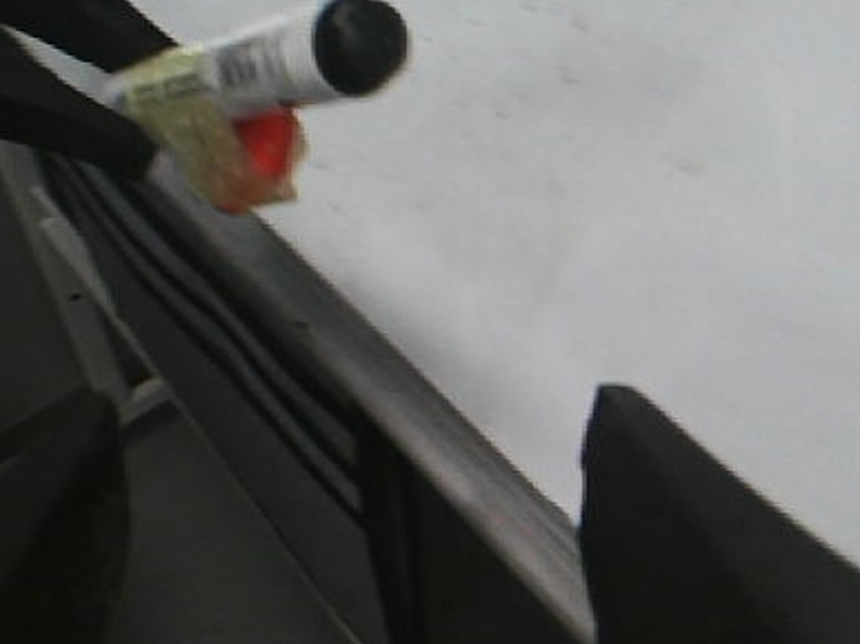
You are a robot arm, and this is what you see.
Tell me how far the end effector's fingertips are from the whiteboard at (643, 1). Answer in mm. Return JSON.
Answer:
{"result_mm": 190}
